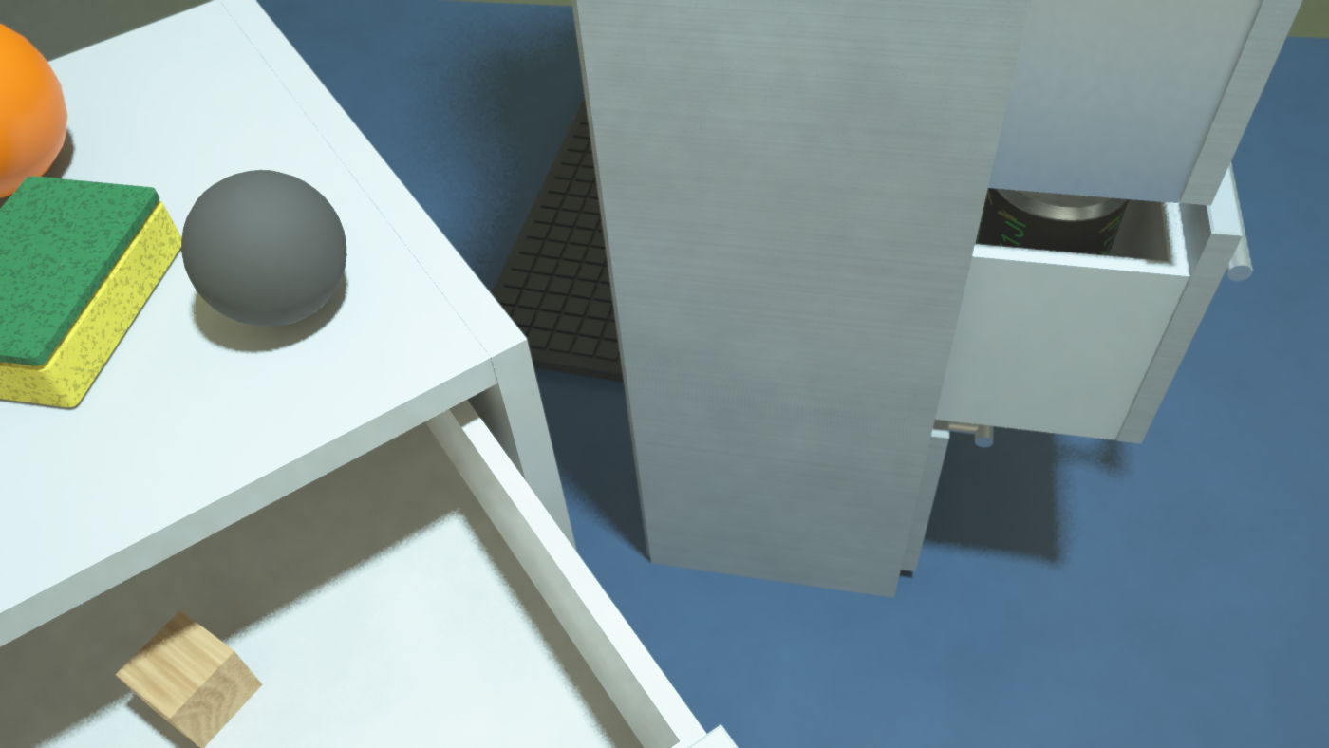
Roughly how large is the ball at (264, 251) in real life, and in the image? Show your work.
Physical span: about 5.5 cm
Edges: (264, 170), (264, 326)
Span in the image = 326 - 170 = 156 px
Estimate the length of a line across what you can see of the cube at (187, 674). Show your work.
Physical span: about 4.3 cm
Edges: (150, 640), (232, 716)
Span in the image = sqrt((232 - 150)^2 + (716 - 640)^2) = 112 px
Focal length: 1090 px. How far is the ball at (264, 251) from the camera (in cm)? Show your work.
Distance from the camera = focal length * physical span / span in the image = 1090 * 5.5 / 156 = 38.4 cm
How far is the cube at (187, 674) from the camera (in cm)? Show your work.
Distance from the camera = focal length * physical span / span in the image = 1090 * 4.3 / 112 = 41.8 cm
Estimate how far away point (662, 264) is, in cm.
50.4
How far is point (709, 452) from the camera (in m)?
0.61
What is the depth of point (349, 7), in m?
1.18
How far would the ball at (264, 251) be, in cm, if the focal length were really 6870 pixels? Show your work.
Distance from the camera = focal length * physical span / span in the image = 6870 * 5.5 / 156 = 242.2 cm
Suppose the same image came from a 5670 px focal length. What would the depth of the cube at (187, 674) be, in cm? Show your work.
Distance from the camera = focal length * physical span / span in the image = 5670 * 4.3 / 112 = 217.7 cm
